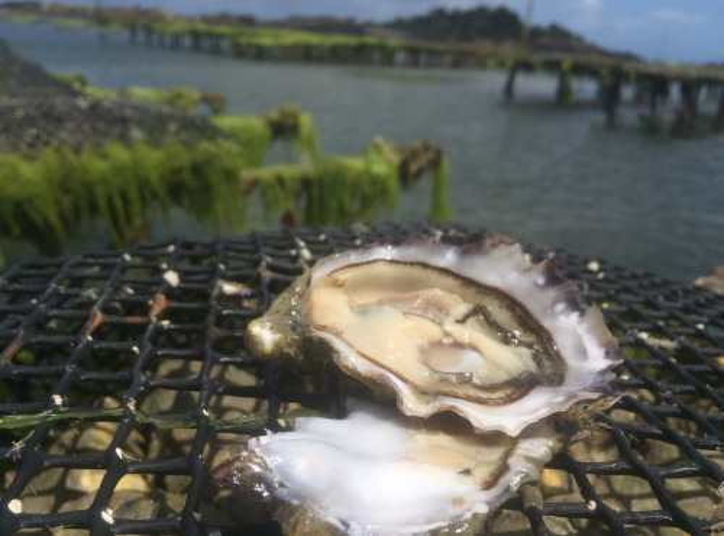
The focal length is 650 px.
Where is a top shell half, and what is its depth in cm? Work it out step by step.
Position in the image: (446, 331)
Opposite edges: (272, 304), (620, 357)
Apparent span = √((620 − 272)² + (357 − 304)²) = 352 px
Real span ≈ 8.5 cm
Depth = focal length × real span / apparent span = 650 × 8.5 / 352 = 15.7 cm
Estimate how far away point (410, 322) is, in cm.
15.7
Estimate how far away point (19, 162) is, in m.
0.23
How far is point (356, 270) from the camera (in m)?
0.16
